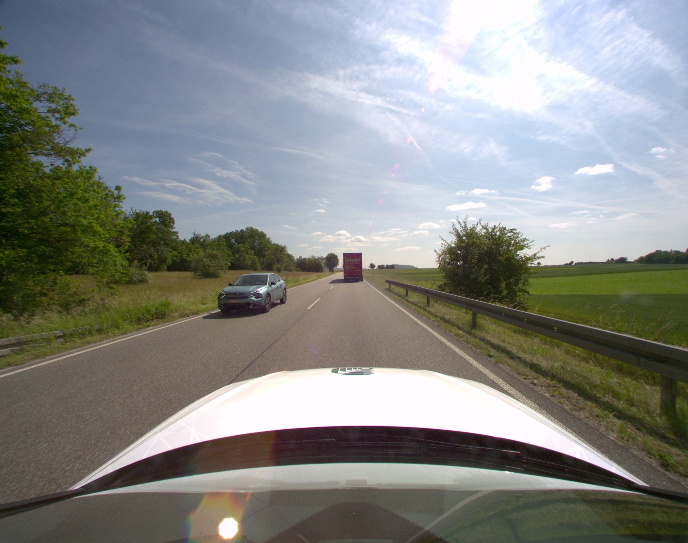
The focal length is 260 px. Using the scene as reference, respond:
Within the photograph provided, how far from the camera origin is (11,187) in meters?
8.50

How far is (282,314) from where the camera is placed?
956 cm

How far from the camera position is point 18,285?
7651 millimetres

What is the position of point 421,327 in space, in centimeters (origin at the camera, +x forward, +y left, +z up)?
(671, -189, -149)

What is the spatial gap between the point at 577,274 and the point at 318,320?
9248 cm

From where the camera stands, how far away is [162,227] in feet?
206

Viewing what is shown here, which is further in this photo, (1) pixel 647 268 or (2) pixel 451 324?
(1) pixel 647 268

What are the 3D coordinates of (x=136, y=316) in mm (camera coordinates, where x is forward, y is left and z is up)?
(7624, 6298, -1358)

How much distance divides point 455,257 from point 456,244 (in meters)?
1.46

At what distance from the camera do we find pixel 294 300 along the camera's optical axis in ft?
46.7

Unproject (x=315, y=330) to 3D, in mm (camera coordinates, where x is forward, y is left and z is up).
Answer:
(6654, 872, -1550)

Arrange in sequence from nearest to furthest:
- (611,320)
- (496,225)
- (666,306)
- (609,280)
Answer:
(496,225) < (611,320) < (666,306) < (609,280)

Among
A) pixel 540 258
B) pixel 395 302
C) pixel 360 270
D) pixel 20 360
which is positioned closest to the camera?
pixel 20 360

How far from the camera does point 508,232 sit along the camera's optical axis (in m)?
16.0

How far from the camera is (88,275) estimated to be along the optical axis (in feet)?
38.4

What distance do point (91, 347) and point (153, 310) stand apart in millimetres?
2697

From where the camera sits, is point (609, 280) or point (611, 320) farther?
point (609, 280)

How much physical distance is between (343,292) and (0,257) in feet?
48.7

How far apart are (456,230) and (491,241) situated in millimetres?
2857

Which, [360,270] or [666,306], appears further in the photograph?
[360,270]

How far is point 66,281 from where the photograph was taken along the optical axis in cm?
1303

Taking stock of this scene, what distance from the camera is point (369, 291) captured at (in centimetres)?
1924

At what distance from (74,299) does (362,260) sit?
2602cm
